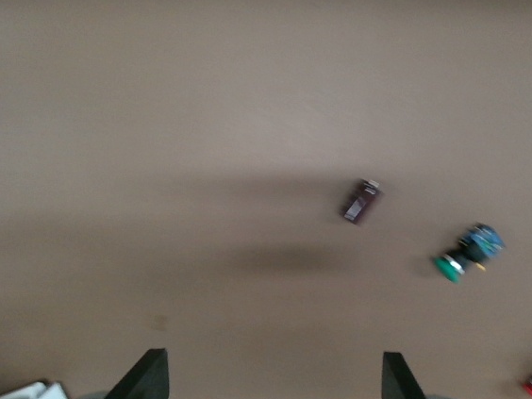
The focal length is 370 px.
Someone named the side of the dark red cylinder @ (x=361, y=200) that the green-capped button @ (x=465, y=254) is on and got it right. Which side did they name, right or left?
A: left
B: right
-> B
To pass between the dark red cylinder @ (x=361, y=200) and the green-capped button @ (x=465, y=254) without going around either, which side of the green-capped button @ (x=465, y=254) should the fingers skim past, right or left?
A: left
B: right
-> A
